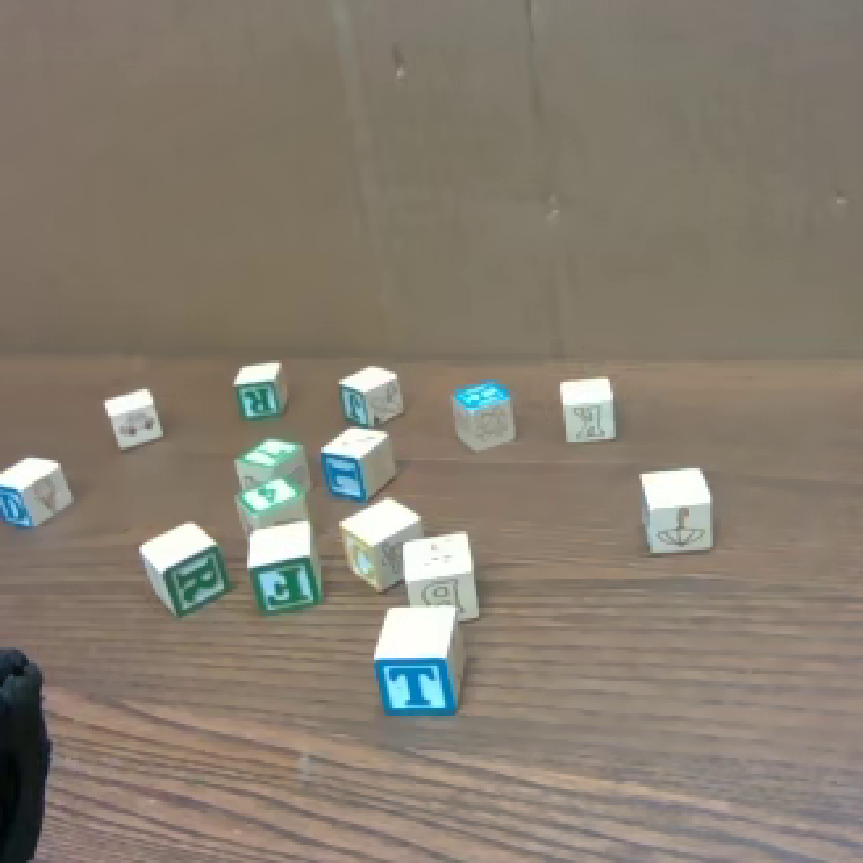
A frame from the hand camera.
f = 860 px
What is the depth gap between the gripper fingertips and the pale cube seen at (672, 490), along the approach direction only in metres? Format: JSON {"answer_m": 0.282}
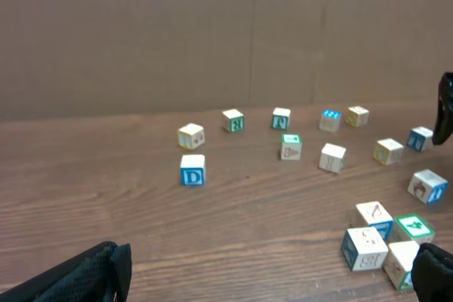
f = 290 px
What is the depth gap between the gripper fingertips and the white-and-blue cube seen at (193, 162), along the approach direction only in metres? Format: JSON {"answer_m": 0.266}
